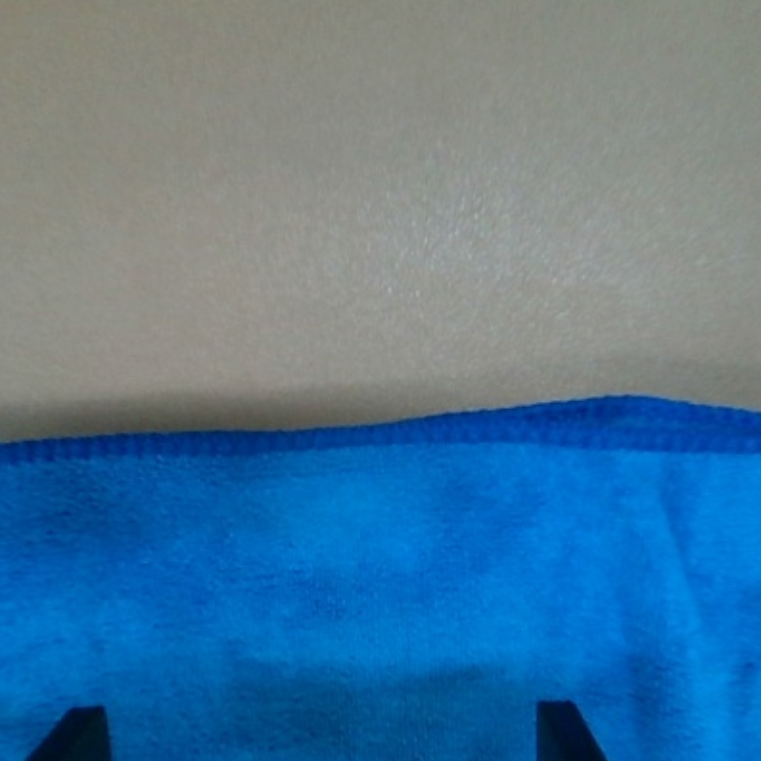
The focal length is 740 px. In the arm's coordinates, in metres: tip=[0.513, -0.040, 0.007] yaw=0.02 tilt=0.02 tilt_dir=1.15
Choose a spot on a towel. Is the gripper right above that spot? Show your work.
Towel: pixel (332, 583)
Going straight down, the gripper lands at: (325, 706)
Offset right in the picture ~ 0.003 m
Offset up in the picture ~ 0.029 m
Picture right, in the arm's axes = (cos(yaw), sin(yaw)) = (cos(0.02), sin(0.02)) = (1.000, 0.020)
Picture up, in the arm's axes = (-sin(yaw), cos(yaw)) = (-0.020, 1.000)
Move = offset right * picture right + offset up * picture up = 0.003 * (1.000, 0.020) + 0.029 * (-0.020, 1.000) = (0.002, 0.029) m
New position = tip + move = (0.513, -0.040) + (0.002, 0.029) = (0.515, -0.011) m
Length of the move = sqrt(0.002**2 + 0.029**2) = 0.029 m
Lined up (within 0.02 m)? 0.029 >= 0.02, so no
